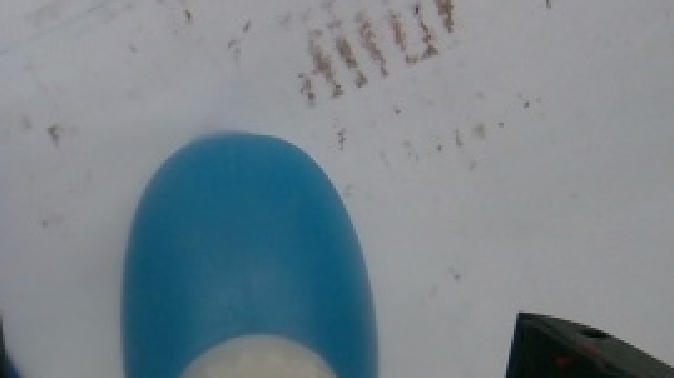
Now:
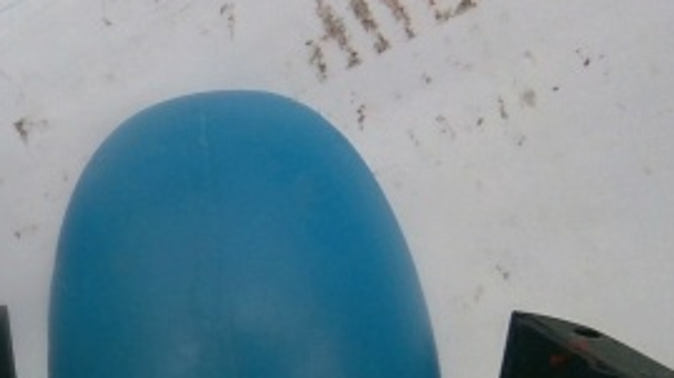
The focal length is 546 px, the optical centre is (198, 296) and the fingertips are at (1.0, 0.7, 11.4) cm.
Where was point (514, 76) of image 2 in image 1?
[468, 112]
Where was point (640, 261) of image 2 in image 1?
[567, 270]
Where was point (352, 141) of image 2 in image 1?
[328, 171]
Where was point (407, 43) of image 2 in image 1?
[381, 80]
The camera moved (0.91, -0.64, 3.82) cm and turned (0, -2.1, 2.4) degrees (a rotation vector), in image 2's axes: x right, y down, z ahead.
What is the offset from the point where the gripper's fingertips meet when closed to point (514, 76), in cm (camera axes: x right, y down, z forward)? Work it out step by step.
Same point in image 1: (468, 112)
Lens distortion: small
Without the rotation = (468, 112) rotated by (0, 2.1, -2.4) degrees = (485, 97)
Shift in x = 485 − 514 = -29 px
Pixels from centre = 485 − 198 = 287 px
Depth = (focal length × move right − pixels from centre × move ahead) / shift = (546 × 0.91 − 287 × 3.82) / (-29) = (496.86 − 1096.34) / (-29) = -599.48 / (-29) = 20.7 cm
Right of the camera ≈ 12.1 cm
Down from the camera ≈ -8.5 cm
Offset = (right, down, depth) − fingertips = (12.1, -8.5, 20.7) − (1.0, 0.7, 11.4) = (11.1, -9.2, 9.3) cm
If I closed now, would that point be between the fingertips? no
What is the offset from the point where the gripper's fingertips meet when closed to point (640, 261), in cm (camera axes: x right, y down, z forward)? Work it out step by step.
Same point in image 1: (567, 270)
Lens distortion: small
Without the rotation = (567, 270) rotated by (0, 2.1, -2.4) degrees = (595, 253)
Shift in x = 595 − 640 = -45 px
Pixels from centre = 595 − 198 = 397 px
Depth = (focal length × move right − pixels from centre × move ahead) / shift = (546 × 0.91 − 397 × 3.82) / (-45) = (496.86 − 1516.54) / (-45) = -1019.68 / (-45) = 22.7 cm
Right of the camera ≈ 18.6 cm
Down from the camera ≈ -1.5 cm
Offset = (right, down, depth) − fingertips = (18.6, -1.5, 22.7) − (1.0, 0.7, 11.4) = (17.6, -2.2, 11.3) cm
If I closed now, would that point be between the fingertips? no
